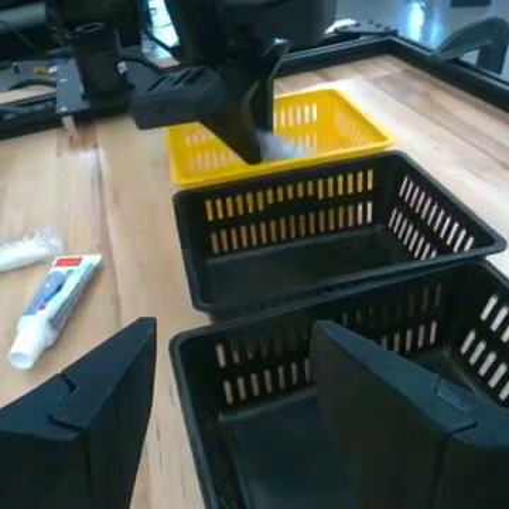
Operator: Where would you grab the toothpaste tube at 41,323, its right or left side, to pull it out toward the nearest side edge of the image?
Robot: left
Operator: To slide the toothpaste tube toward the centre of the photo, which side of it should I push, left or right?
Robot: left
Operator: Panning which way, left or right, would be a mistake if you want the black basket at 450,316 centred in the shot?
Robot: left
